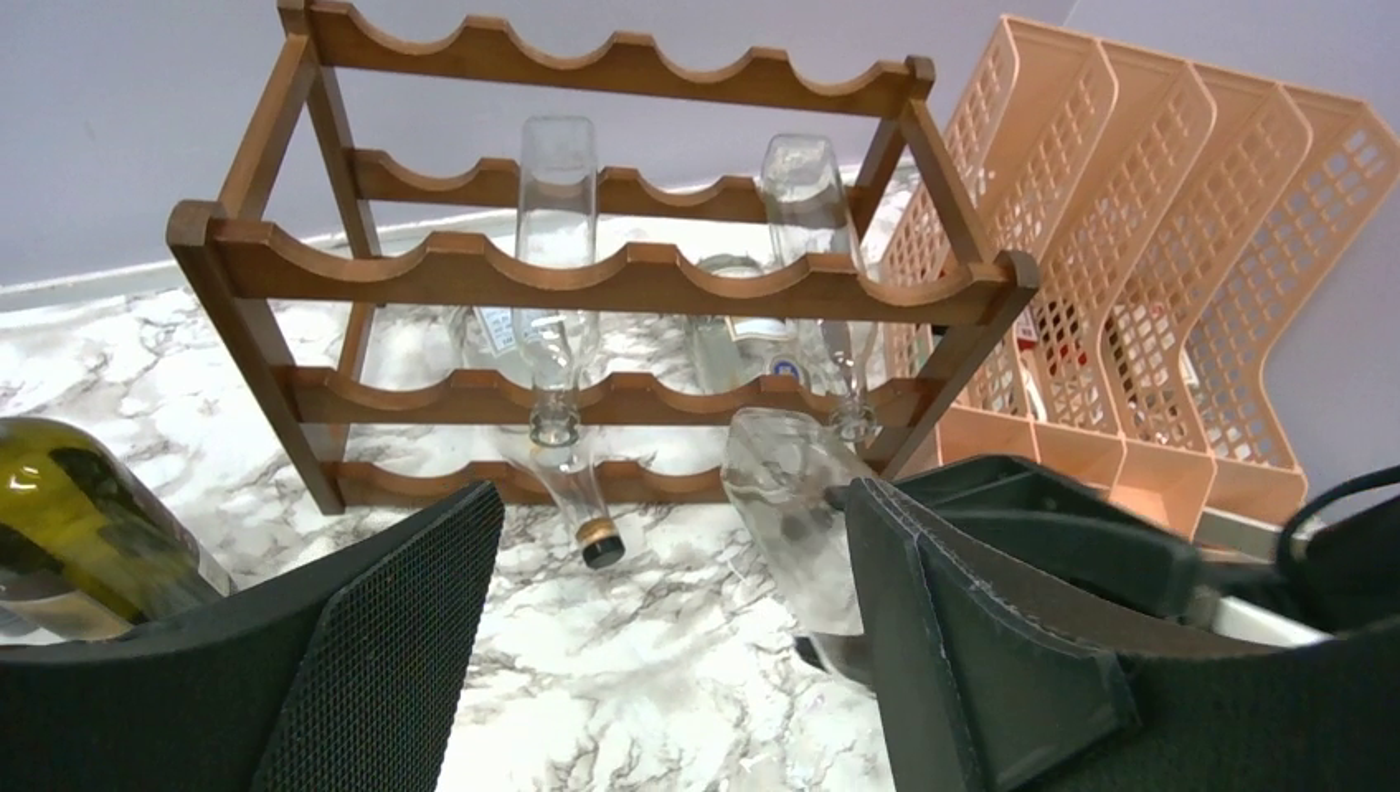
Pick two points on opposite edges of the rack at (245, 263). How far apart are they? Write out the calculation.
Physical span ≈ 42.4 cm
Edge pixels: (167, 241), (1011, 322)
Apparent span = √((1011 - 167)² + (322 - 241)²) = 848 px
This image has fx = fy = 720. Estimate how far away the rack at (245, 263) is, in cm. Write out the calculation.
Depth = focal length × physical span / apparent span = 720 × 42.4 / 848 = 36.0 cm
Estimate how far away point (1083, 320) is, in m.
0.683
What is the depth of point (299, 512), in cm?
51.7
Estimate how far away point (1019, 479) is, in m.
0.271
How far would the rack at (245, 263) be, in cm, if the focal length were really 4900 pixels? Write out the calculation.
Depth = focal length × physical span / apparent span = 4900 × 42.4 / 848 = 245.0 cm
